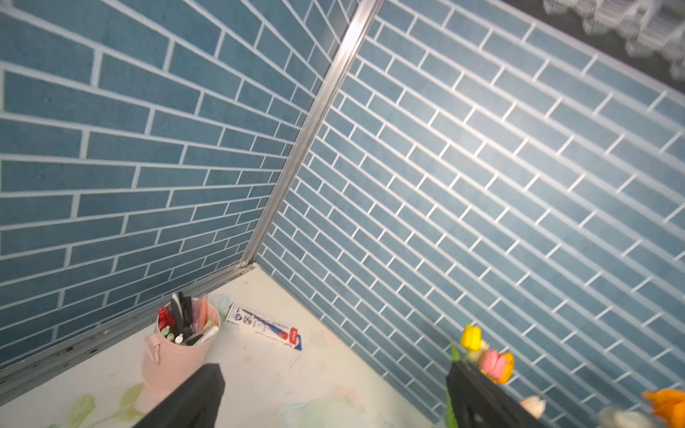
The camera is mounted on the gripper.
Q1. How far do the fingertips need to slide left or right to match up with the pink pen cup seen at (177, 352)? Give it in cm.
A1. 23.6 left

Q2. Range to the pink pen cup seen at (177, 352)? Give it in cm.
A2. 36.0

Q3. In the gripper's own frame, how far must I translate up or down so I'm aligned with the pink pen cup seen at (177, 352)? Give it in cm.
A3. 22.9 down

